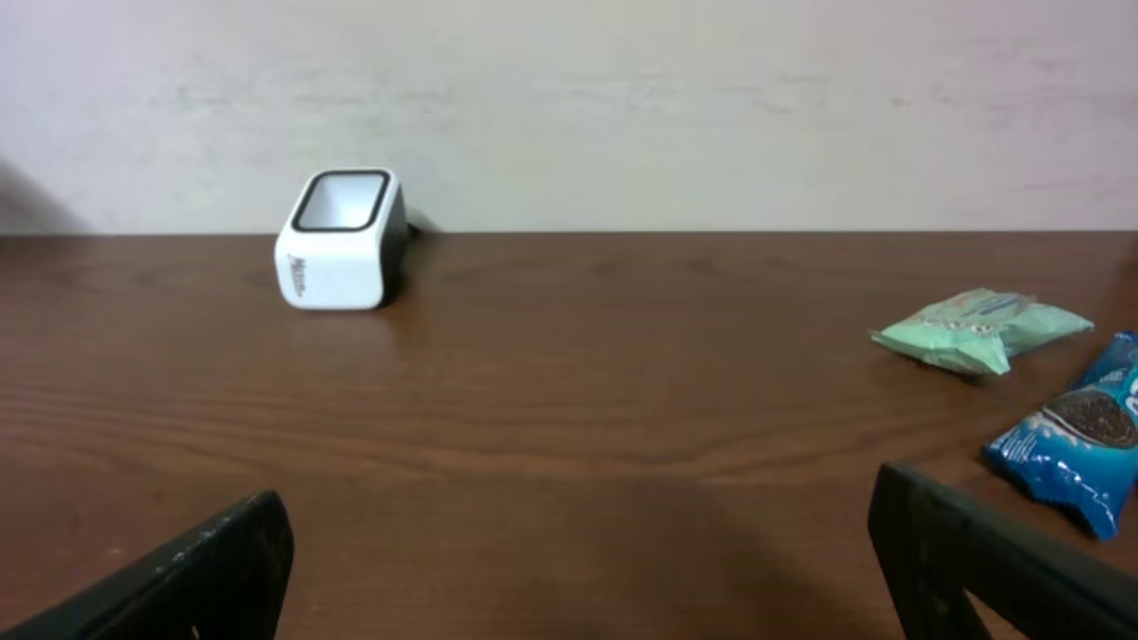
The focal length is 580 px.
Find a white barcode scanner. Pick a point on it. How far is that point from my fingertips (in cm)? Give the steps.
Where the fingertips would meet: pixel (562, 529), depth ≈ 9.5 cm
White barcode scanner: pixel (345, 233), depth ≈ 45.0 cm
Ahead = object depth − fingertip depth = 45.0 − 9.5 = 35.5 cm
Right of the fingertips ≈ -17.0 cm
Down from the fingertips ≈ -10.0 cm
Distance = √(ahead² + right² + down²) = √(35.5² + (-17.0)² + (-10.0)²) = 40.6 cm
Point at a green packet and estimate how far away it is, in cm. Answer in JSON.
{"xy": [973, 329], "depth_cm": 36.8}
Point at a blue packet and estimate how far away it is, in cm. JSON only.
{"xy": [1064, 452], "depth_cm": 28.9}
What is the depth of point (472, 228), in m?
0.606
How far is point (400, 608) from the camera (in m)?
0.256
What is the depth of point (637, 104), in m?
0.531
